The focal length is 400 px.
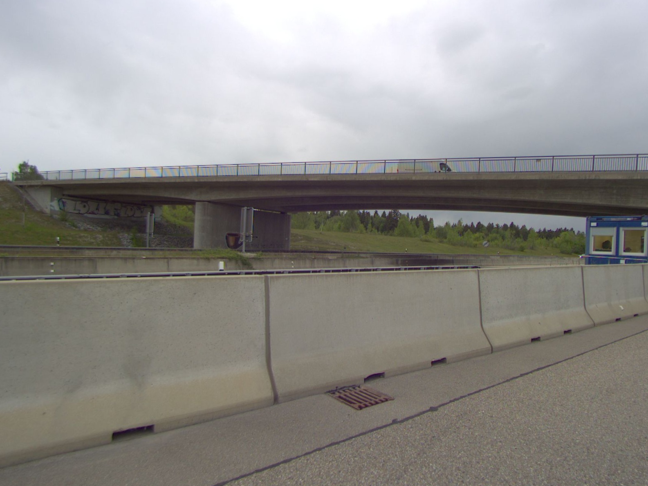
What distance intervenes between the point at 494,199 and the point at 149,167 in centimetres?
3610

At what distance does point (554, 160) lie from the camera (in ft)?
95.6

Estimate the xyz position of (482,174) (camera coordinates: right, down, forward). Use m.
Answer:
(12.14, -5.03, 30.78)

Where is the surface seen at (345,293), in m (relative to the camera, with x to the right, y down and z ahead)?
(0.24, 0.54, 4.50)

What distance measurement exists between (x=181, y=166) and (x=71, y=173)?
17.8m

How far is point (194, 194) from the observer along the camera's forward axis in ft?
147

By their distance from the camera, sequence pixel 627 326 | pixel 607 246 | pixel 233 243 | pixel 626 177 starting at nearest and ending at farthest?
pixel 627 326 → pixel 607 246 → pixel 626 177 → pixel 233 243

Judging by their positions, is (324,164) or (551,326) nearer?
(551,326)

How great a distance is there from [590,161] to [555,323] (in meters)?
26.8

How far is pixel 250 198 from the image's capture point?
4194cm

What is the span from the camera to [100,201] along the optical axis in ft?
187

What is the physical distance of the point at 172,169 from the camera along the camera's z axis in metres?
43.5

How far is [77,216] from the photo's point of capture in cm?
5516

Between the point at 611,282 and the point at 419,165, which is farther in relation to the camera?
the point at 419,165

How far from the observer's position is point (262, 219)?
49.1 metres

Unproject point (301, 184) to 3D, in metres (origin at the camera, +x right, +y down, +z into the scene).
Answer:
(-2.14, -5.41, 39.11)

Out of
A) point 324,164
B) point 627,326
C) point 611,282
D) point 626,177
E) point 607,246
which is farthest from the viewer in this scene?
point 324,164

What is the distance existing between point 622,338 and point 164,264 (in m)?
20.1

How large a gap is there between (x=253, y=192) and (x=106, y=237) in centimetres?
1784

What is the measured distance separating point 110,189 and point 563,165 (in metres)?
48.7

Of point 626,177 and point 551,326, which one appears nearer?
point 551,326

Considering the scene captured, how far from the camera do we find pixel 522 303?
6635mm

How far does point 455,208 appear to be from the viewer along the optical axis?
4327cm
